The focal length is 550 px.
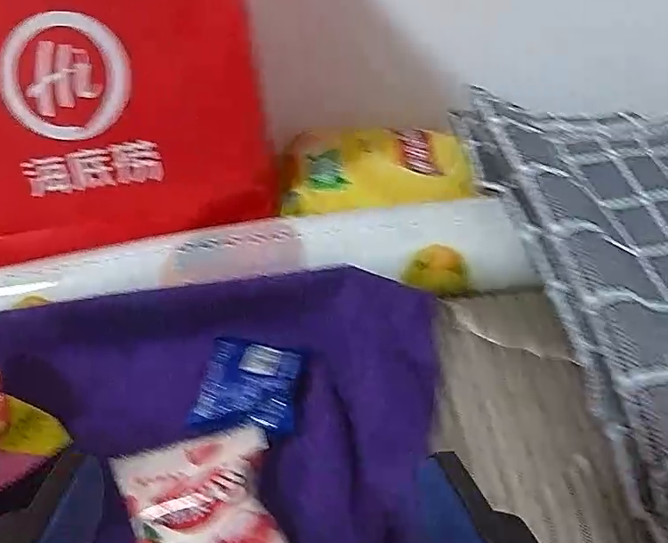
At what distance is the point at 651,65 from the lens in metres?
0.433

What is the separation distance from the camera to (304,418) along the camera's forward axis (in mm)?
259

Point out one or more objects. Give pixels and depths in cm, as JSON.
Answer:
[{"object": "yellow bag", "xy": [377, 172], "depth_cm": 38.1}, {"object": "strawberry packet", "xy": [204, 519], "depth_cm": 19.9}, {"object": "towel", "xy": [359, 359], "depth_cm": 26.5}, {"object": "red bag", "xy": [75, 74], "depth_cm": 28.4}, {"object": "blue packet", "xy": [248, 385], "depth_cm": 26.0}]

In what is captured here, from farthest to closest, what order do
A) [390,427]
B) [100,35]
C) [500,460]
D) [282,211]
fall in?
[282,211]
[100,35]
[500,460]
[390,427]

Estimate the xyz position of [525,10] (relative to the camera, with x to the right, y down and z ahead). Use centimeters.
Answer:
(16.6, -22.0, 40.5)

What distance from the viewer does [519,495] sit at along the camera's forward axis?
22.6cm

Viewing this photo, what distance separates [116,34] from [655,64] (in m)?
0.463

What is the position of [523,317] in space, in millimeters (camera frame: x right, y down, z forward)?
(117, 26, 322)

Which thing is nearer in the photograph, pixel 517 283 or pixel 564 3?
pixel 517 283

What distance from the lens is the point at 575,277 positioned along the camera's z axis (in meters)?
0.251

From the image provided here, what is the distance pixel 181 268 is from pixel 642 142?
1.125 ft

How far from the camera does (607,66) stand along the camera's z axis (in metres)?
0.434

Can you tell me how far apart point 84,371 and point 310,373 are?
0.438ft

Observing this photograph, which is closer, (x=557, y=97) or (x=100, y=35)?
(x=100, y=35)

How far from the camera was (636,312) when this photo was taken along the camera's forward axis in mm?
234

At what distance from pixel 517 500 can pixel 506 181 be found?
0.207 meters

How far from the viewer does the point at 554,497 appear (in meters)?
0.222

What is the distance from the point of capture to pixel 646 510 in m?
0.200
